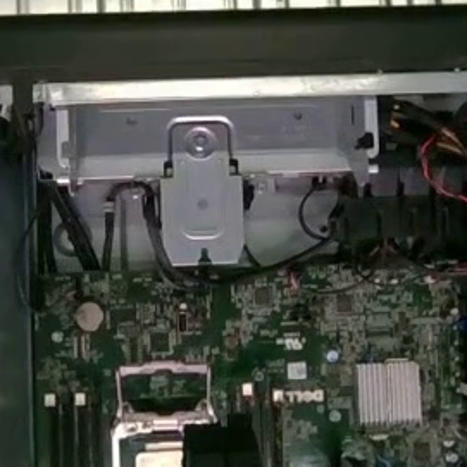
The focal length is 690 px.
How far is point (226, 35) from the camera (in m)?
0.35
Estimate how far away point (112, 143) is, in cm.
41.0
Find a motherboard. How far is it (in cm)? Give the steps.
Pixel: (342, 362)
Endpoints: (37, 384), (466, 400)
Size in the image = √((466 - 37)² + (400 - 384)²) = 429 px
Actual size ≈ 30.5 cm
Depth = focal length · actual size / size in the image = 690 · 30.5 / 429 = 49.1 cm
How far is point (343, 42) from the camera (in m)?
0.35
